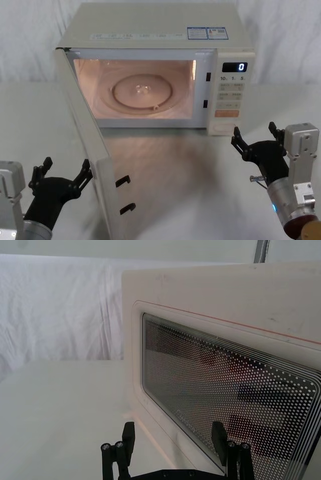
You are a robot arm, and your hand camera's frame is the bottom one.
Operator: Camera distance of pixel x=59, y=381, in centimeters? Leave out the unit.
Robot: 49.2
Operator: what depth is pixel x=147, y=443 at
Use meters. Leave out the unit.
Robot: 0.318
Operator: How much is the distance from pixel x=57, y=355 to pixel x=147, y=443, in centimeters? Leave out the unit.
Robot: 50.8
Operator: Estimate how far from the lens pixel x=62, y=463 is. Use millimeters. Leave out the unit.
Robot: 282
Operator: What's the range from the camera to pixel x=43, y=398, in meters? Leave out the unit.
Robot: 0.424
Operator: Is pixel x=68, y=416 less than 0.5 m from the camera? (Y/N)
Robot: Y
